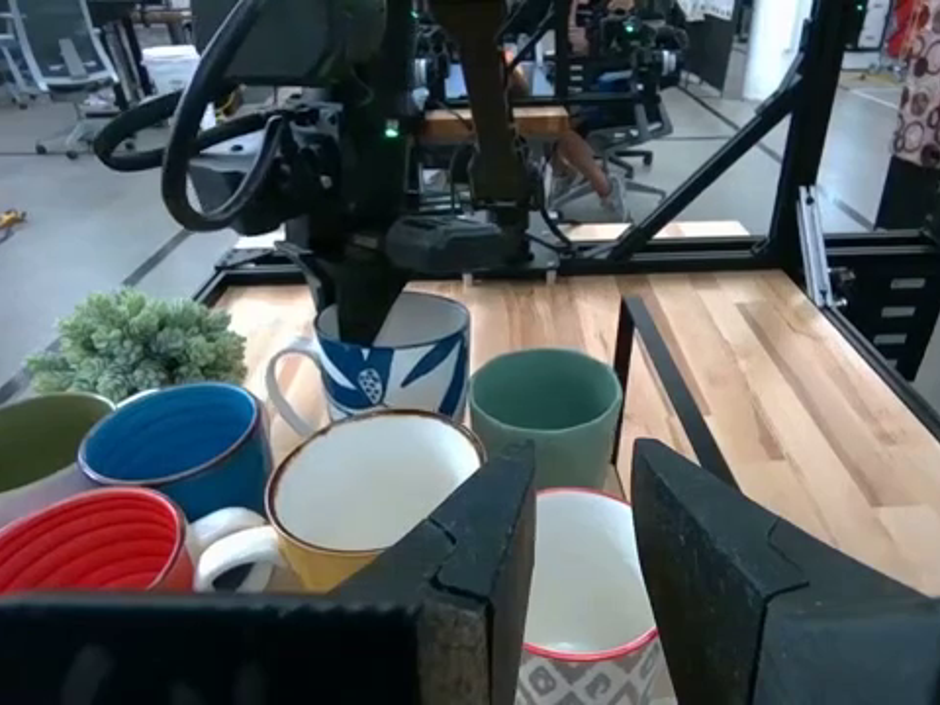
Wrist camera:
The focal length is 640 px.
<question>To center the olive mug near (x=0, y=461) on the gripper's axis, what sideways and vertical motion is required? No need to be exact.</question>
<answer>left 32 centimetres; down 12 centimetres</answer>
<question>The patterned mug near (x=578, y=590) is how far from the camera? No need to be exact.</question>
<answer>approx. 28 centimetres</answer>
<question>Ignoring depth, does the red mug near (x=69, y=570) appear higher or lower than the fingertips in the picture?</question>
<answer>lower</answer>
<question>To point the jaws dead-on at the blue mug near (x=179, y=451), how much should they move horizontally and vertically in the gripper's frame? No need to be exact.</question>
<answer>left 22 centimetres; down 12 centimetres</answer>
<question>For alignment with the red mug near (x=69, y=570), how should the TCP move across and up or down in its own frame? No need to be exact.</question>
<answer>left 22 centimetres; down 13 centimetres</answer>
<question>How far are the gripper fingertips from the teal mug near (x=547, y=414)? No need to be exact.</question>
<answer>approx. 30 centimetres</answer>
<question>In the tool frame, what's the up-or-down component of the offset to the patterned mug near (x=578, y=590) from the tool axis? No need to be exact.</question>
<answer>down 14 centimetres</answer>
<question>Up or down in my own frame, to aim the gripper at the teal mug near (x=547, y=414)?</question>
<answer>down</answer>
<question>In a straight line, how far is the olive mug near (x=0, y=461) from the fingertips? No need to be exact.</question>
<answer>approx. 41 centimetres</answer>
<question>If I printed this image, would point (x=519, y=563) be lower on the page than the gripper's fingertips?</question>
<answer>yes</answer>
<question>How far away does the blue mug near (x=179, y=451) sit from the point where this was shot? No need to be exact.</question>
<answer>approx. 37 centimetres</answer>
